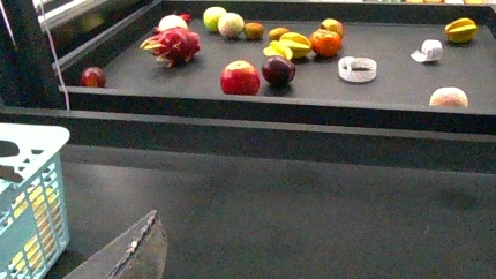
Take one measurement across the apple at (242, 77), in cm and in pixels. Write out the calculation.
Physical span ≈ 8.9 cm
Edges: (220, 77), (258, 77)
Span in pixels = 258 - 220 = 38 px
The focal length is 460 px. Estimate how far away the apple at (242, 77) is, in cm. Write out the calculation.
Depth = focal length · physical span / span in pixels = 460 · 8.9 / 38 = 107.7 cm
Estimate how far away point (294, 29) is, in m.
1.48
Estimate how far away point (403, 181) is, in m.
0.80
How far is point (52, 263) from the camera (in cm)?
64.5
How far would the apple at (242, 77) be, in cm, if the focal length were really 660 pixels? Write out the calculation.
Depth = focal length · physical span / span in pixels = 660 · 8.9 / 38 = 154.6 cm
